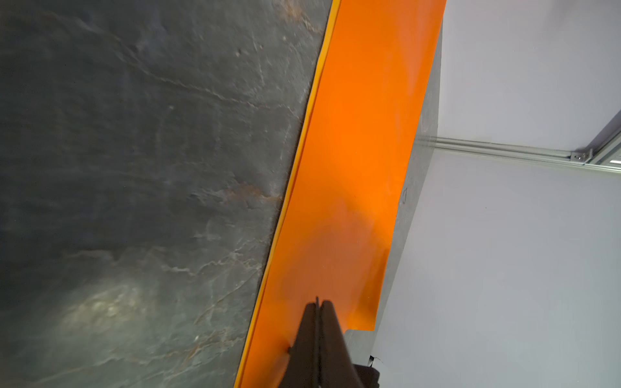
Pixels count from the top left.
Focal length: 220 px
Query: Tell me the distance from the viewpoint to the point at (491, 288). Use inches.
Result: ~24.6 inches
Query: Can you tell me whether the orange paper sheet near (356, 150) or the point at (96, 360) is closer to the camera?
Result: the point at (96, 360)
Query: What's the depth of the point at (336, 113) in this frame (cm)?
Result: ~18.1 centimetres
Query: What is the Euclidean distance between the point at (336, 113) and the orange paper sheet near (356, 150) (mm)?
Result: ~51 millimetres
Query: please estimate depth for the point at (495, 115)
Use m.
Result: ~0.613 metres
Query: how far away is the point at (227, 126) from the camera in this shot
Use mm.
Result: ~107 millimetres
